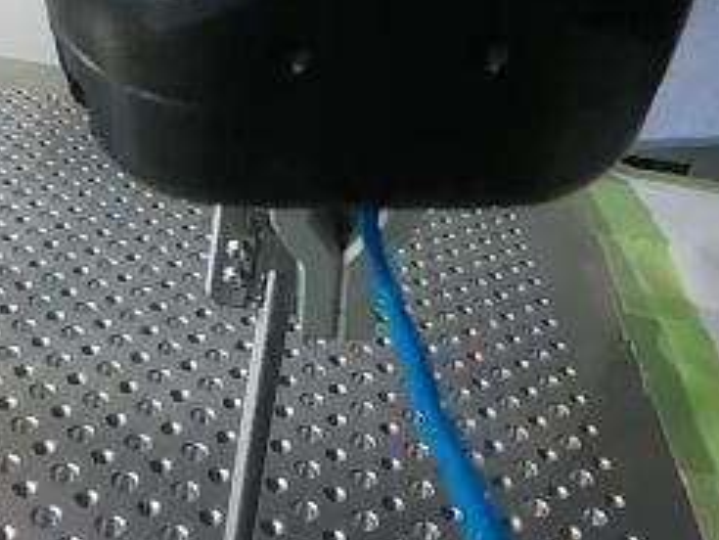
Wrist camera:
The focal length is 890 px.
### From the camera's viewpoint, is the clip @ (233,253) closer in than the spot at pixel (388,394)?
Yep.

### Can you measure the clip @ (233,253) to the thin post @ (250,409), in inches? Roughly is fine. Number only.
2

### Has the spot at pixel (382,397) got more than 35 inches of space between it and the camera?
Nope.

### How far away does the spot at pixel (576,453) sit from the point where this was shot, in inches? Roughly is fine. Number only.
14

### camera to the thin post @ (250,409) distance pls
Use inches. Roughly is fine. Number only.
9

